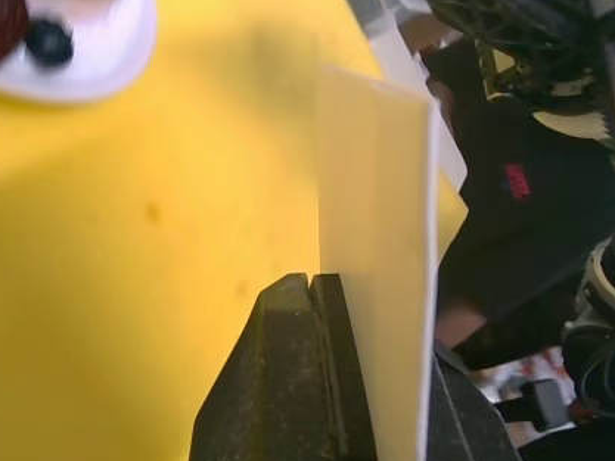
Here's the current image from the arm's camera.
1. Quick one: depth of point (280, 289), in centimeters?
about 8.1 cm
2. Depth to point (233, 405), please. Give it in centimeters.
about 6.3 cm
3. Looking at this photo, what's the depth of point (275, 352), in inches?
about 2.7 in
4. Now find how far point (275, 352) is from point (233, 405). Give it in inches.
about 0.3 in
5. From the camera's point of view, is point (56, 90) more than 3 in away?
yes
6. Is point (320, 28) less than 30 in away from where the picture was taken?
yes
